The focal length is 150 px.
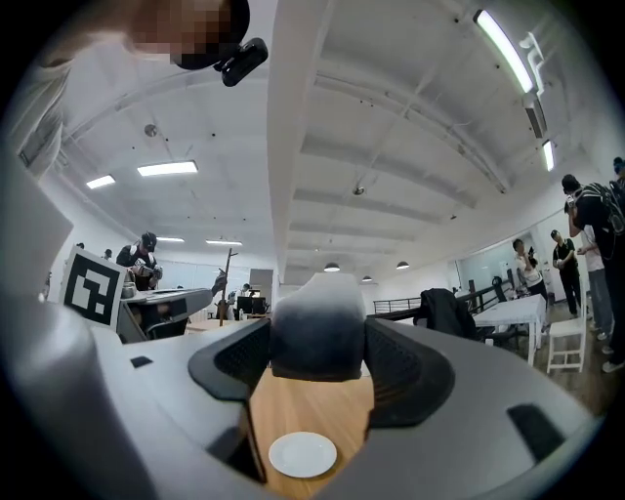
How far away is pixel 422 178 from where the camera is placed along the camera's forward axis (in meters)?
2.803

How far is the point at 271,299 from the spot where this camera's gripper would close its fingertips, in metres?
5.694

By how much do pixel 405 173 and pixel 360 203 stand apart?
1419 mm

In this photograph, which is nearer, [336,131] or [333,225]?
[336,131]

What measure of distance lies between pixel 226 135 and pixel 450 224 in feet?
23.062

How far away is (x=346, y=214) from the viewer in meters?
4.326

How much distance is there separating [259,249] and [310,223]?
7.998 feet

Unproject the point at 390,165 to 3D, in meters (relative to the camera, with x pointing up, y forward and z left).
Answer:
(1.713, 2.617, -1.524)

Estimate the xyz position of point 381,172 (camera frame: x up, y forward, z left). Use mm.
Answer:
(1537, 2634, -1313)

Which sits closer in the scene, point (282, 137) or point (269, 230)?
point (282, 137)

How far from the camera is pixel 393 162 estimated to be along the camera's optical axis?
2526 millimetres

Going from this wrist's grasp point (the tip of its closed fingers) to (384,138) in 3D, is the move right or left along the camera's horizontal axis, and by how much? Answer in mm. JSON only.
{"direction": "right", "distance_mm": 1181}

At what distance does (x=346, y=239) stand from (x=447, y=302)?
472.8cm

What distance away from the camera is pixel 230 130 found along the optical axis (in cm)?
190.5

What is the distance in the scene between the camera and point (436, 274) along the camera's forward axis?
5.082 m

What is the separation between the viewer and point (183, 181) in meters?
2.759

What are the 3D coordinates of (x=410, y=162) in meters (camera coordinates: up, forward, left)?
(1.758, 2.457, -1.926)

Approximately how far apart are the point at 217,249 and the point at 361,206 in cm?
551.6

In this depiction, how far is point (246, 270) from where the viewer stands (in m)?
5.370

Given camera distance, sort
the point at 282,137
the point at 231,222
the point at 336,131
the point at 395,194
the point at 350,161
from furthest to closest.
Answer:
the point at 231,222, the point at 395,194, the point at 350,161, the point at 336,131, the point at 282,137

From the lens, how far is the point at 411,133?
1.867m

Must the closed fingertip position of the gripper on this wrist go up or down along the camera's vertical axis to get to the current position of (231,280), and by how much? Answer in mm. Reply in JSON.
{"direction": "down", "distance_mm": 1144}

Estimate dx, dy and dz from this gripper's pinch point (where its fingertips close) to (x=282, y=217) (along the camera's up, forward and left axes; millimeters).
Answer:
(456, 1721, 409)

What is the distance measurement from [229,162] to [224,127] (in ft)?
2.612

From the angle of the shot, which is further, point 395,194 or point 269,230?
point 269,230

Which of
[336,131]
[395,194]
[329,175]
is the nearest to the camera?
[336,131]

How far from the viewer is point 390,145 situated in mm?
2172
